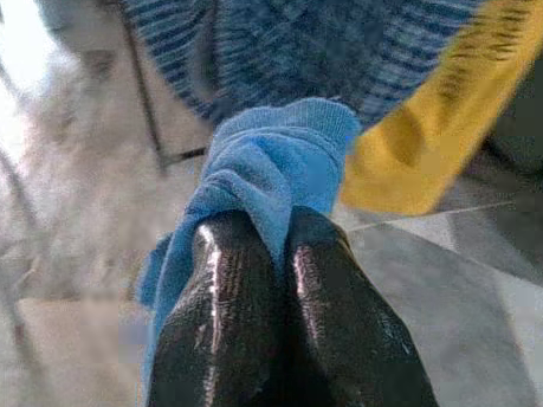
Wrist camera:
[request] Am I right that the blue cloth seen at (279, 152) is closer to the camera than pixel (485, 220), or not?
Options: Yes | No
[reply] Yes
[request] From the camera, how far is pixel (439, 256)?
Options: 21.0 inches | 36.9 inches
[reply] 36.9 inches
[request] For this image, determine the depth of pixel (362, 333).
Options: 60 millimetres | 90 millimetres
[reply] 60 millimetres
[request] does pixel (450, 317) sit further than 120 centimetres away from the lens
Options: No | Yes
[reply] No
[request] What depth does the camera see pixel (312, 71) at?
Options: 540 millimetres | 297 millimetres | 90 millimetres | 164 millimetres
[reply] 540 millimetres
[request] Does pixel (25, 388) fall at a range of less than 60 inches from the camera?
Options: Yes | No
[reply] Yes
